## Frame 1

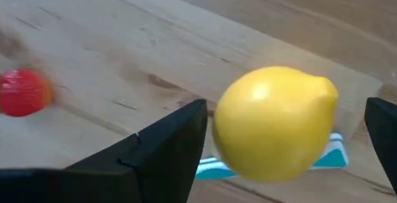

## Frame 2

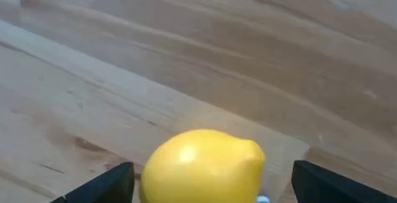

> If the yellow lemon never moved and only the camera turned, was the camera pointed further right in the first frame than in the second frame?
no
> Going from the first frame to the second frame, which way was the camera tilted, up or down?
up
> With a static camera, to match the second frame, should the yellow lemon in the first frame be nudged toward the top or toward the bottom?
toward the bottom
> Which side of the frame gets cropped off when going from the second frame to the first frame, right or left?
right
